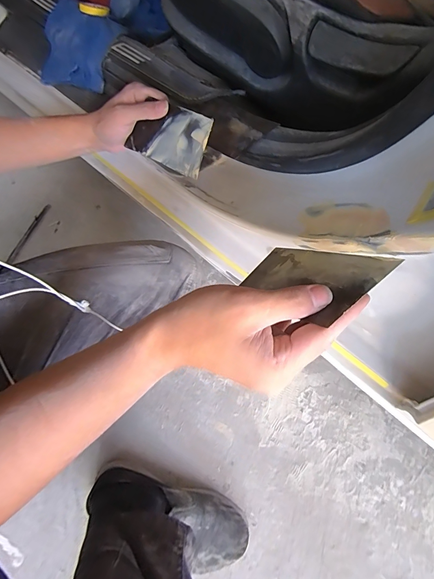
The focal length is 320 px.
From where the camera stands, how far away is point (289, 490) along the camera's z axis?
615 millimetres

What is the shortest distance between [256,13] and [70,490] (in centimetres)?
78.8

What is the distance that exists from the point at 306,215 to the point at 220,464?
501 mm

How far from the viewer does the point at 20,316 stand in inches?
16.45

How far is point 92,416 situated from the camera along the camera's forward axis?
0.876 feet

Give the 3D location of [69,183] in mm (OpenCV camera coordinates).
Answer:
(-368, -276, 822)

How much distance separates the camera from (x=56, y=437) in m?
0.270

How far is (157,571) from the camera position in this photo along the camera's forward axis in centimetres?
42.0

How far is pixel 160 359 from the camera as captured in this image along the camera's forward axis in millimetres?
243

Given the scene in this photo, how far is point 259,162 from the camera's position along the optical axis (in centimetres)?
36.3

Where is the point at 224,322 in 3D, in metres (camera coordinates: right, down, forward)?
(0.006, 0.019, 0.219)

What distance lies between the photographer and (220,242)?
0.441 meters

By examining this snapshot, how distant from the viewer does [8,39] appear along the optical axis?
1.839 feet

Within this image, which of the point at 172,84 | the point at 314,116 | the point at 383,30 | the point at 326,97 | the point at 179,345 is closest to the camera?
the point at 179,345

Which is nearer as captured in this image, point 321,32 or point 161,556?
point 321,32

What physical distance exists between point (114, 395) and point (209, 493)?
17.91 inches

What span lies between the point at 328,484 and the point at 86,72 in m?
0.801

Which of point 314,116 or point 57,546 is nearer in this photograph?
point 314,116

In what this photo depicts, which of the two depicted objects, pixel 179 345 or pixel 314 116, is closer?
pixel 179 345

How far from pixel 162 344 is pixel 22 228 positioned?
76.6cm

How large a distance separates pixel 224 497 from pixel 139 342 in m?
0.494

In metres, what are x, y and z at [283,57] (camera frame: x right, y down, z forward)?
(0.081, -0.283, 0.345)

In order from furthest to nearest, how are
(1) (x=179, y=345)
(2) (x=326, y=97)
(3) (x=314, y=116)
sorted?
(3) (x=314, y=116), (2) (x=326, y=97), (1) (x=179, y=345)
